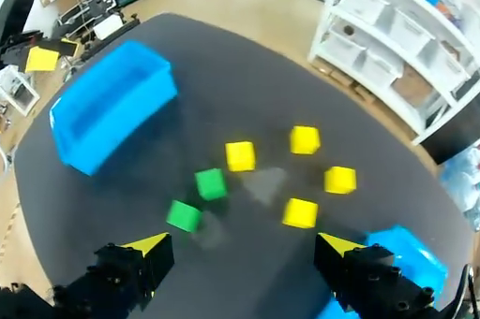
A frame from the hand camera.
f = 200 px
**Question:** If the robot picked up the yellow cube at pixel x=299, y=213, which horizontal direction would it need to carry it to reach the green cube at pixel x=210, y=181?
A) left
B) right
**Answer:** A) left

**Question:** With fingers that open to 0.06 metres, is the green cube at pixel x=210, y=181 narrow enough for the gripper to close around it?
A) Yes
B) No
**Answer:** A) Yes

